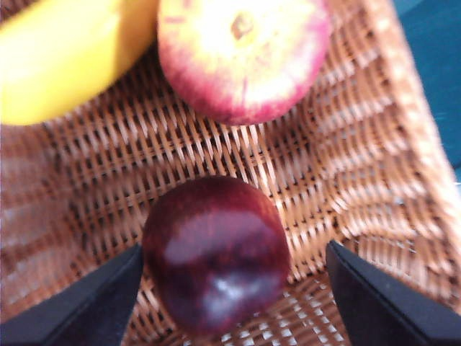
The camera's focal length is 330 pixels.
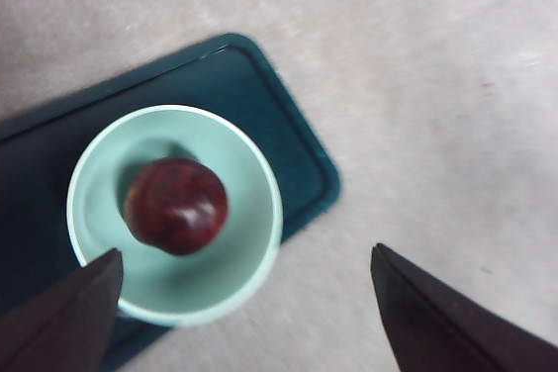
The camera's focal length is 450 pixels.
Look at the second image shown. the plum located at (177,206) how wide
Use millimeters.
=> About 61 mm.
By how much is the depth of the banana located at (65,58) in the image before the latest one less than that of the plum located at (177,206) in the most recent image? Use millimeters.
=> 135 mm.
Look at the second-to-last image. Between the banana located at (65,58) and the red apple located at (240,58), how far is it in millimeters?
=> About 66 mm.
